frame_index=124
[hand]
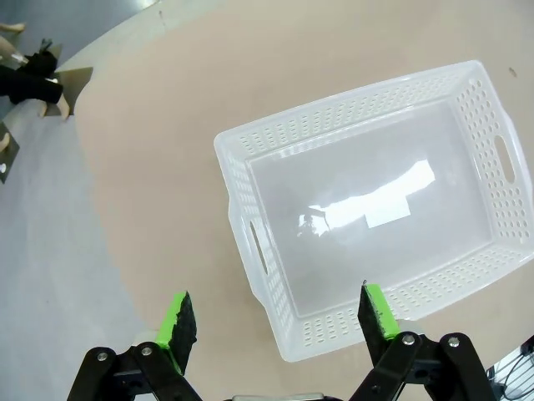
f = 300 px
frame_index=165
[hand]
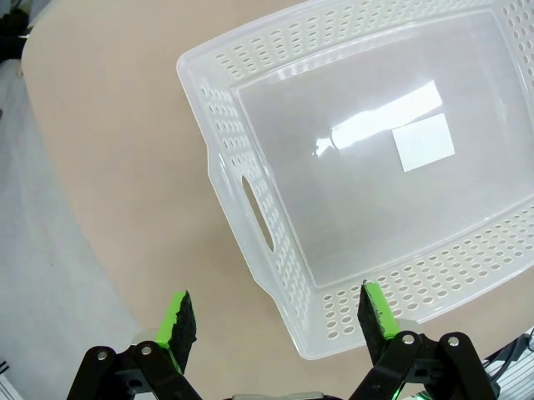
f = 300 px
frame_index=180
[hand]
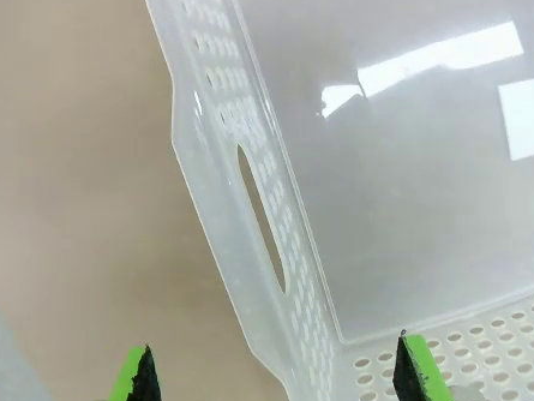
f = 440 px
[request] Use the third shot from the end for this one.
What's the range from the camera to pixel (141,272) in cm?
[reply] 34.3 cm
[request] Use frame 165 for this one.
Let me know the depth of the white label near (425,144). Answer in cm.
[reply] 21.7 cm
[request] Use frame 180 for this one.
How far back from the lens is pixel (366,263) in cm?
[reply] 20.1 cm
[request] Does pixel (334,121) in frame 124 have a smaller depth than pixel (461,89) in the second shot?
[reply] No
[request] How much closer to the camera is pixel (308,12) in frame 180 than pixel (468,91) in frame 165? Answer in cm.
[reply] 2.8 cm
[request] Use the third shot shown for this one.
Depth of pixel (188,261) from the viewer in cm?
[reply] 20.9 cm
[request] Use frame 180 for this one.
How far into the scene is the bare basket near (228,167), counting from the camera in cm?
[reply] 12.3 cm
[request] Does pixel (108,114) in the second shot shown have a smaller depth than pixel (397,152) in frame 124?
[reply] Yes
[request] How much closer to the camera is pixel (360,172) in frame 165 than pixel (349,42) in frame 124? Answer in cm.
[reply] 9.0 cm
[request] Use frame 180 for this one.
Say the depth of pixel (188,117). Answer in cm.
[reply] 11.6 cm
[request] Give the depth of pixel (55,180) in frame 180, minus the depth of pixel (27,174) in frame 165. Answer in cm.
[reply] -104.1 cm
